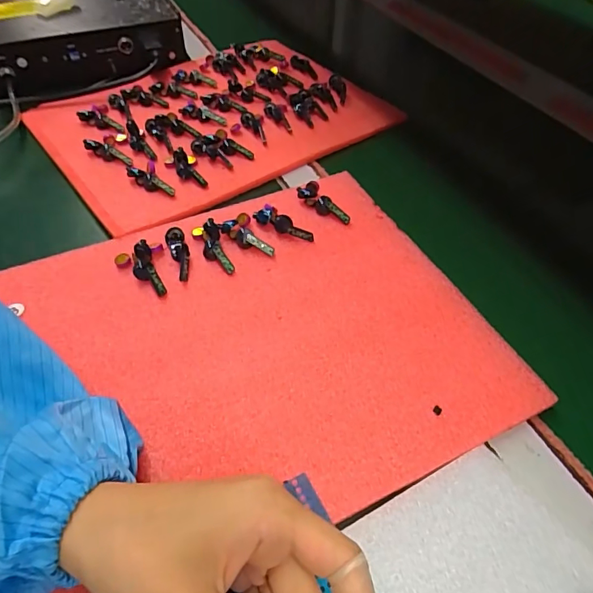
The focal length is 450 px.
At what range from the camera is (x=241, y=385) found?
28.9 centimetres

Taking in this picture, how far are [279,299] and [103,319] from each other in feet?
0.413

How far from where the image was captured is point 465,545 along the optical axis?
9.21 inches

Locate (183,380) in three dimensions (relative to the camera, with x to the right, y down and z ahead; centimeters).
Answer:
(-7.3, 5.4, 29.0)

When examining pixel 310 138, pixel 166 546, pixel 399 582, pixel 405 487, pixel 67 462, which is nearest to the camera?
pixel 166 546

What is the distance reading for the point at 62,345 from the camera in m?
0.300

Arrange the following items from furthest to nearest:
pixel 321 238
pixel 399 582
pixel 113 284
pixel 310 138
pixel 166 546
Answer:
1. pixel 310 138
2. pixel 321 238
3. pixel 113 284
4. pixel 399 582
5. pixel 166 546

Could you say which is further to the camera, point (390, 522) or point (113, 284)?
point (113, 284)

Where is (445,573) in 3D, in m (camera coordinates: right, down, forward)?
(0.074, 0.137, 0.226)

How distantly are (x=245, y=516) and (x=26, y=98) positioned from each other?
1.781 feet

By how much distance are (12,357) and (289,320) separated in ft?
0.569

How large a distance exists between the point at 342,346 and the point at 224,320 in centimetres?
8.5

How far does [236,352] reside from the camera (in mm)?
305

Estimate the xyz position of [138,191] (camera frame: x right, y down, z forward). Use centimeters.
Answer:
(-14.6, -9.7, 41.5)

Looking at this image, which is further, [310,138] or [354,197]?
[310,138]

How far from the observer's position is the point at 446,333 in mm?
319

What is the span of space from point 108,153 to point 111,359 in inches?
9.44

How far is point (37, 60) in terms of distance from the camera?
521 mm

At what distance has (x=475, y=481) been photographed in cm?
25.6

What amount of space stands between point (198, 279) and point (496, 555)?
0.836ft

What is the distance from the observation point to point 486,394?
0.290 meters

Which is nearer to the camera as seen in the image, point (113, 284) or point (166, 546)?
point (166, 546)

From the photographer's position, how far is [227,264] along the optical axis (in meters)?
0.350
